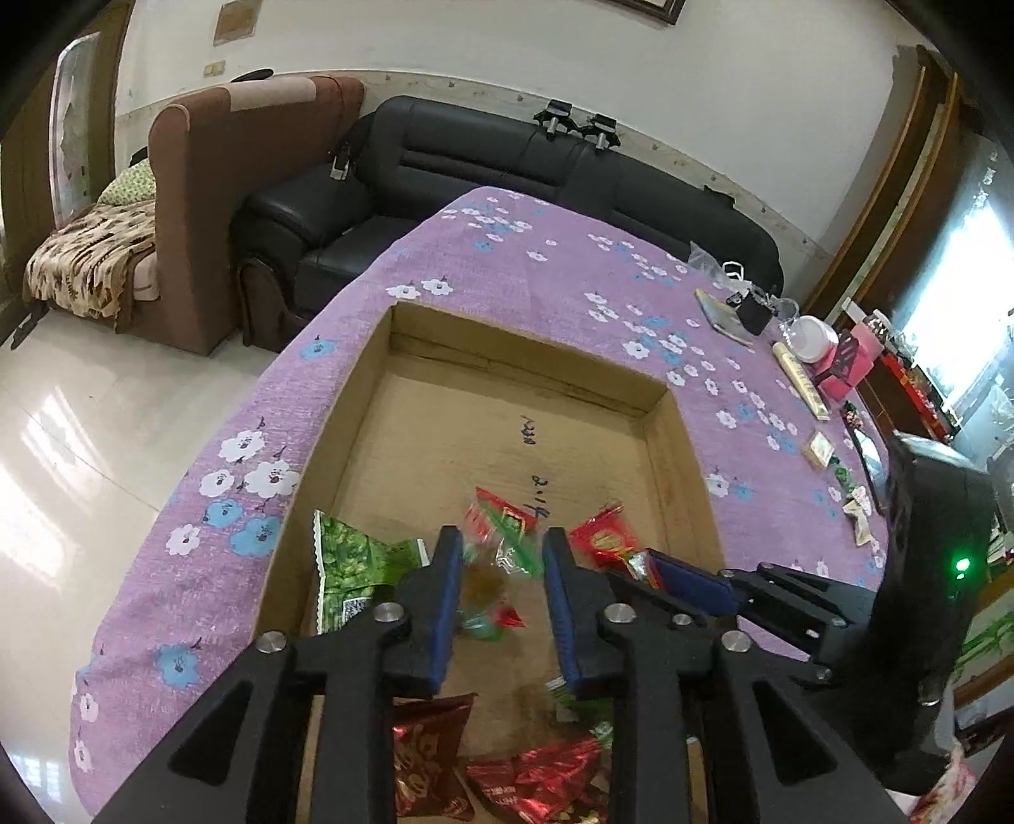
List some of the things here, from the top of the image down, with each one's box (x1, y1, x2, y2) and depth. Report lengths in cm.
black leather sofa: [232, 96, 783, 351], 89.9 cm
black cup: [736, 292, 773, 335], 50.1 cm
cardboard box: [255, 302, 722, 758], 22.8 cm
white plastic container: [786, 316, 838, 363], 49.3 cm
green snack packet: [314, 510, 429, 634], 12.3 cm
green snack packet: [546, 677, 613, 750], 13.4 cm

